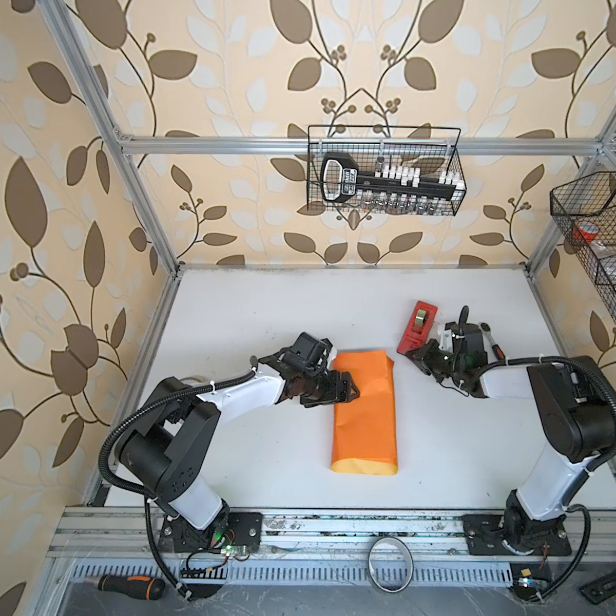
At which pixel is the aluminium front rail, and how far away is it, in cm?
(322, 547), 74.2 cm
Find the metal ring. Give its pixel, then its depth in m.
(410, 553), 0.742 m
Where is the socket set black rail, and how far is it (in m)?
(341, 180), 0.858 m
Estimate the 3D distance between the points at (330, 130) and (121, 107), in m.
0.492
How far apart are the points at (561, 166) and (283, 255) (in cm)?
82.2
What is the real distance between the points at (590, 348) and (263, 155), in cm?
99.4
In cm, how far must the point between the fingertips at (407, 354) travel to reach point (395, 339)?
7.5
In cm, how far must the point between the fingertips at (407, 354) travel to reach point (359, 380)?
16.9
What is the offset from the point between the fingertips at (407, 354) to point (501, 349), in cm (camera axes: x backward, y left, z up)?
-3.2, -26.0, 1.0
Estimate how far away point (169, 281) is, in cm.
126.4
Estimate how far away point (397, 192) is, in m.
0.873
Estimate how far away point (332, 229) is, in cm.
114.6
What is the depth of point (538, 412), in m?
0.547
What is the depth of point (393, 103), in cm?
87.4
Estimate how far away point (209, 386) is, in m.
0.511
